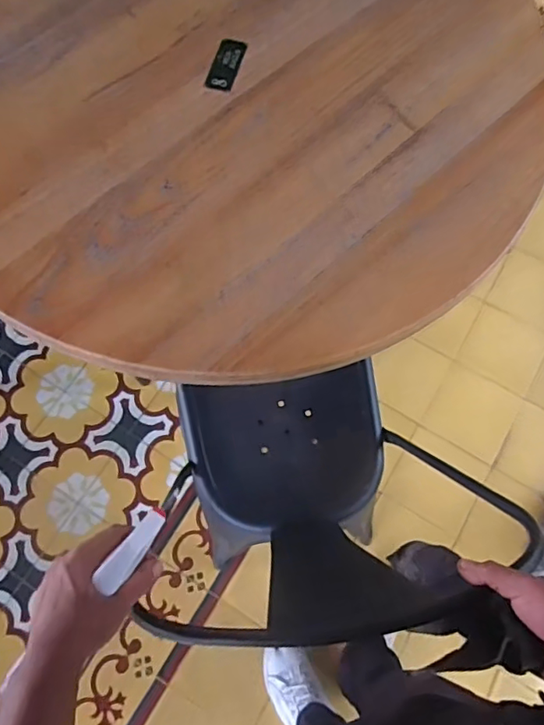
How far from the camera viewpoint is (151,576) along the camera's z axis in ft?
1.73

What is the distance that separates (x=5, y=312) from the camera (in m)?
0.69

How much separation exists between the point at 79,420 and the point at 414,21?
1.11 meters

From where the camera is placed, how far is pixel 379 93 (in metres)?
0.82

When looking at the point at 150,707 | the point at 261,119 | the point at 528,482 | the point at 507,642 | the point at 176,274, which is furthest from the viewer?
the point at 528,482

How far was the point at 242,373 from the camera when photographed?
67.2 centimetres

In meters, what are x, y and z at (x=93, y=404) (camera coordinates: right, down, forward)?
(-0.451, 0.108, 1.408)

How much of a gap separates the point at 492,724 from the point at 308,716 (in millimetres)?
841

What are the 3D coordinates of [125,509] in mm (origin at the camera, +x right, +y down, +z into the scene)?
(-344, 344, 1301)

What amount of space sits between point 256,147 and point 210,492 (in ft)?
1.78

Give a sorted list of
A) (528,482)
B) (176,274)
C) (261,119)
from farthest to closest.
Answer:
1. (528,482)
2. (261,119)
3. (176,274)

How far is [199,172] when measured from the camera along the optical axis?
0.76 meters

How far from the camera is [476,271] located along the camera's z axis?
2.399 feet

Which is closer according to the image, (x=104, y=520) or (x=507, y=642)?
(x=507, y=642)

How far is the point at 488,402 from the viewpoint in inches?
55.34

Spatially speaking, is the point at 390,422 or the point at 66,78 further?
the point at 390,422

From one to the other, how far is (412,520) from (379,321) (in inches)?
31.34

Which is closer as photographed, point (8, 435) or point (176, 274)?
point (176, 274)

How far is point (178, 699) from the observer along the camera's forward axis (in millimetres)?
1202

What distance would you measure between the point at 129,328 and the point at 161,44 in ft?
1.58

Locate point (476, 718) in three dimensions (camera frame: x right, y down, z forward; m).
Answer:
(0.159, 0.277, 0.429)

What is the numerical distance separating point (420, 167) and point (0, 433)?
1.18 metres

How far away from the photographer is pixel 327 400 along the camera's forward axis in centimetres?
98.0
